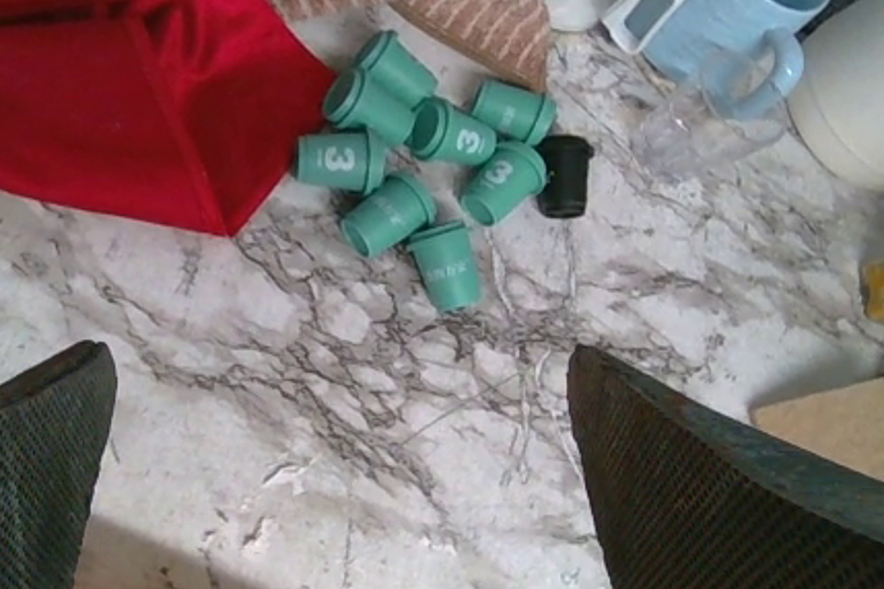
<question>Would swinging the camera left bring the red cloth near (31, 3) closer to the middle of the image?
[A] no
[B] yes</question>
<answer>B</answer>
<question>Which way should the camera pan to bring the red cloth near (31, 3) to the centre of the view, left or right?
[A] right
[B] left</question>
<answer>B</answer>
